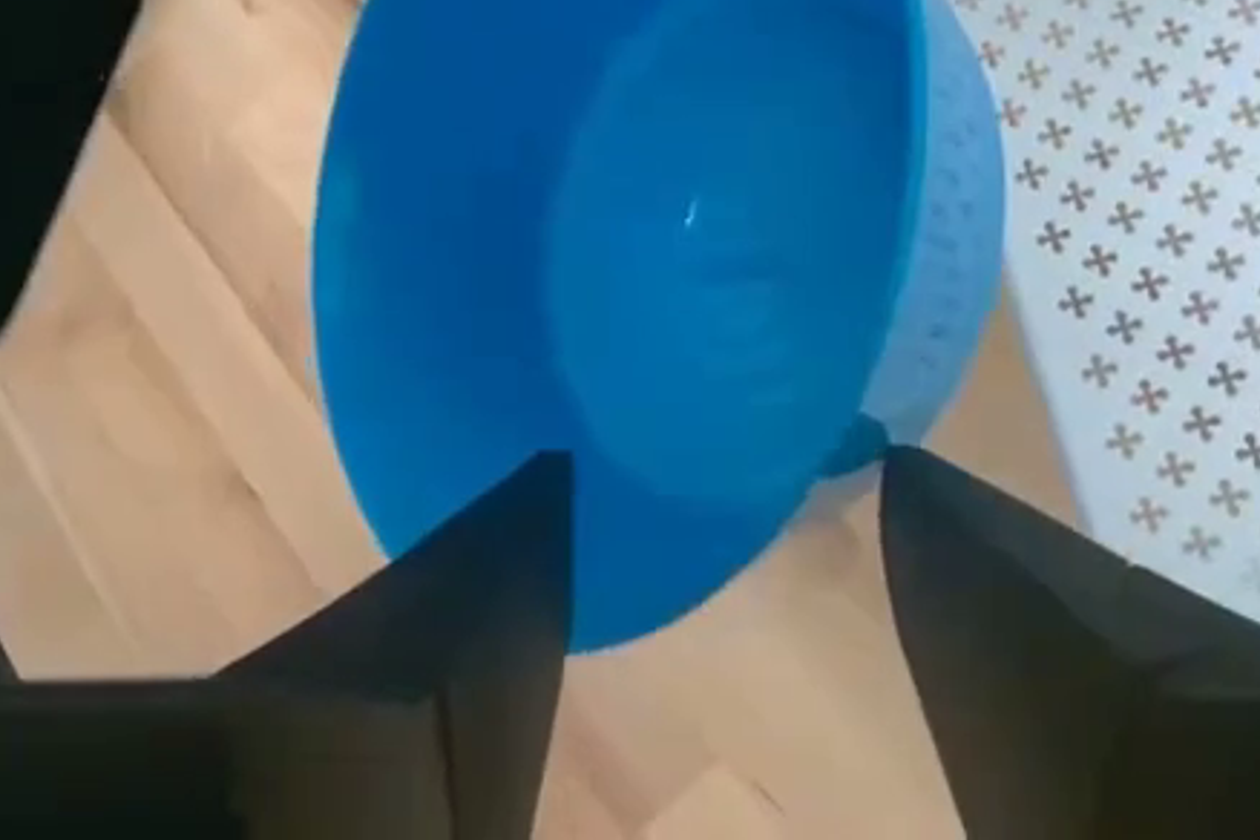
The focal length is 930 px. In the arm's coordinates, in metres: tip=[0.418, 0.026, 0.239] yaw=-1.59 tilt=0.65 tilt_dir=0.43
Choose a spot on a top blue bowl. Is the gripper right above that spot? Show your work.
Top blue bowl: at (619, 162)
Where the gripper would land: (788, 497)
Gap right in the picture ≈ -0.032 m
Gap up in the picture ≈ 0.062 m
Picture right, in the arm's axes = (cos(yaw), sin(yaw)) = (cos(-1.59), sin(-1.59)) = (-0.019, -1.000)
Picture up, in the arm's axes = (-sin(yaw), cos(yaw)) = (1.000, -0.019)
Move = gap right × picture right + gap up × picture up = -0.032 × (-0.019, -1.000) + 0.062 × (1.000, -0.019) = (0.063, 0.031) m
New position = tip + move = (0.418, 0.026) + (0.063, 0.031) = (0.481, 0.057) m
Distance to move = √(0.063² + 0.031²) = 0.070 m
Lined up (within 0.02 m)? 0.070 ≥ 0.02, so no
